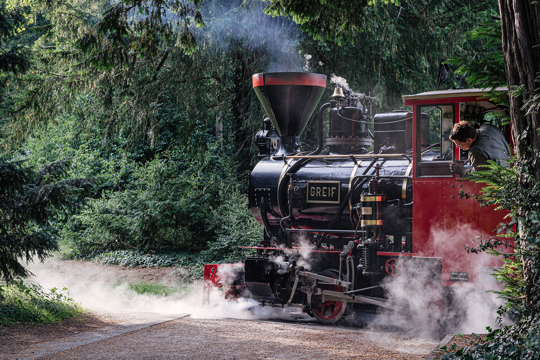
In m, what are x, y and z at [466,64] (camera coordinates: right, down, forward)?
(1.55, -0.91, 4.27)

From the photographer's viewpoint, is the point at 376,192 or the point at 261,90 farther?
the point at 261,90

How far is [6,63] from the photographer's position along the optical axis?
7.48 metres

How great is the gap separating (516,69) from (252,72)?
10.00 meters

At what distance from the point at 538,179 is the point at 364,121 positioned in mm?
4596

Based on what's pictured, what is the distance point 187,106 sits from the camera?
44.6 ft

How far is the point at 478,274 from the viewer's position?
581cm

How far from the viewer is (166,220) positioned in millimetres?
13914

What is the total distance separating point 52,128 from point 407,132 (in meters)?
14.7

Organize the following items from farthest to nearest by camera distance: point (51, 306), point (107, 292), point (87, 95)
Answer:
point (87, 95) → point (107, 292) → point (51, 306)

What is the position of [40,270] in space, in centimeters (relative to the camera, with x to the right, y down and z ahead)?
(-610, 241, 1440)

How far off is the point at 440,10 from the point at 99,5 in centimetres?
938

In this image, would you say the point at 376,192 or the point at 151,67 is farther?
the point at 151,67

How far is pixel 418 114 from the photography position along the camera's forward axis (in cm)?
624

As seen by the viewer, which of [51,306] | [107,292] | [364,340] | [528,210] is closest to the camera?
[528,210]

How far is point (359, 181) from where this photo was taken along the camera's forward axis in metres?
7.34

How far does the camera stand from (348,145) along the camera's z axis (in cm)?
811

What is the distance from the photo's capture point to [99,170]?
17.5 metres

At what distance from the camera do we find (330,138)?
8.21 m

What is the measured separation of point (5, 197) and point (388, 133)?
5278 mm

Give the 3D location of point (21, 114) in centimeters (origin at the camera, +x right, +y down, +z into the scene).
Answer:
(-599, -158, 1301)

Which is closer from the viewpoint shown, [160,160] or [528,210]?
[528,210]

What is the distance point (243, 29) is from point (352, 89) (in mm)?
3099
